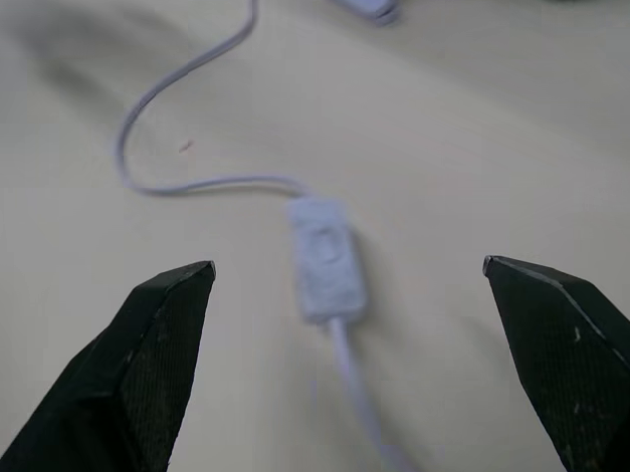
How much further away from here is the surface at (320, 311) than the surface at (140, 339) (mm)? Around 89 millimeters.
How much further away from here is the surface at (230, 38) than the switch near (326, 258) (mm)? Around 141 millimeters.
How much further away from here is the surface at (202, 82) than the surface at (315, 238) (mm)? Around 109 millimeters.
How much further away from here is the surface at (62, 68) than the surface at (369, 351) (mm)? Around 144 millimeters.
